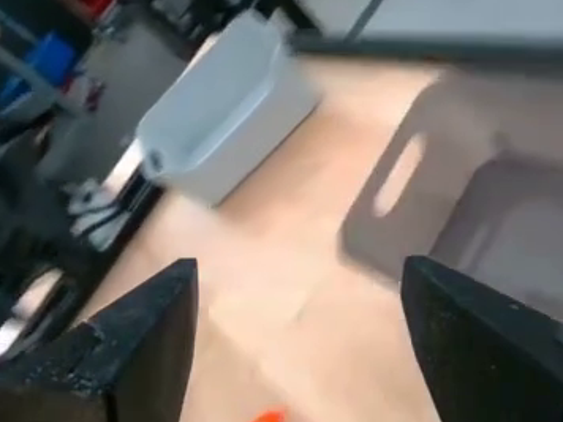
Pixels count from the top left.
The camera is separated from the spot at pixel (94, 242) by 65 centimetres.
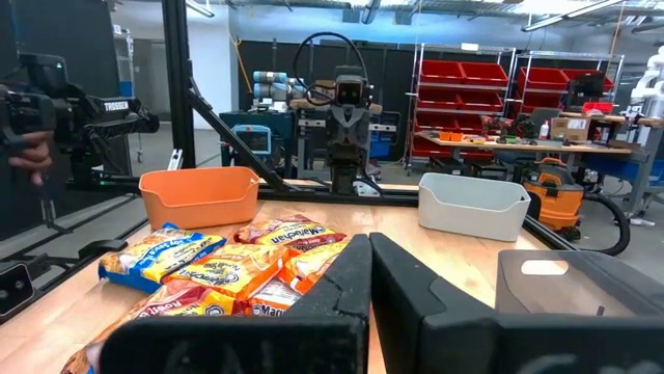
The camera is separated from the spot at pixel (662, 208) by 348 centimetres.
